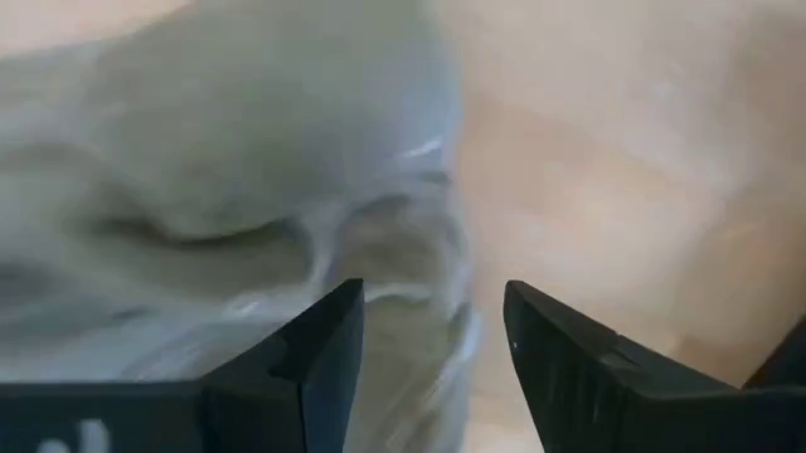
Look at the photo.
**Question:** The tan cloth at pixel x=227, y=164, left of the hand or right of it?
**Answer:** left

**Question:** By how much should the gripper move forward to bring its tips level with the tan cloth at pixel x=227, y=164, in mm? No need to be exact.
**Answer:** 12 mm

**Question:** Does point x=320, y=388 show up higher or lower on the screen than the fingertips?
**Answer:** lower

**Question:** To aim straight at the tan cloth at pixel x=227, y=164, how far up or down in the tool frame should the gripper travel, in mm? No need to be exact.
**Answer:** up 33 mm

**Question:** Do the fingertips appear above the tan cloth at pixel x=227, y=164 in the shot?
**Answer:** no

